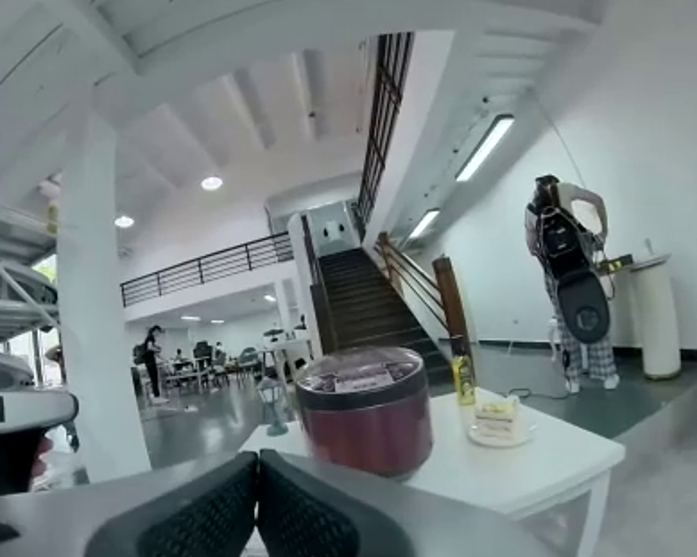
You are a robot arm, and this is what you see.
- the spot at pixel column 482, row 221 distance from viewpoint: 159.4 in.
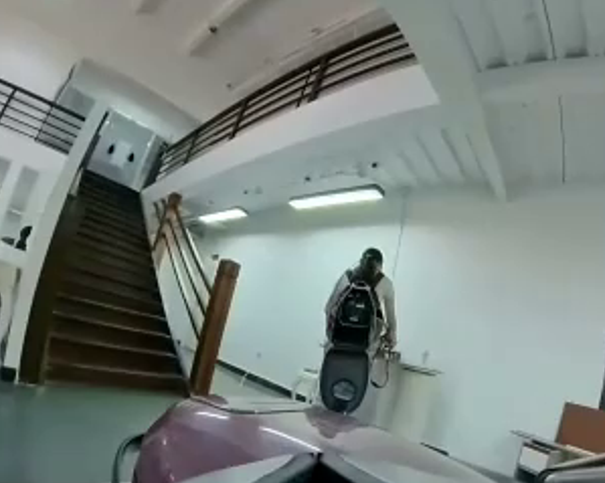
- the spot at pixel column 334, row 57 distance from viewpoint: 121.8 in.
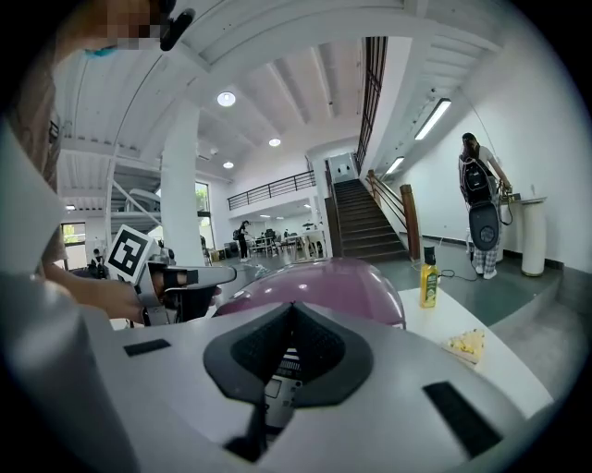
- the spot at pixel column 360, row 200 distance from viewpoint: 165.4 in.
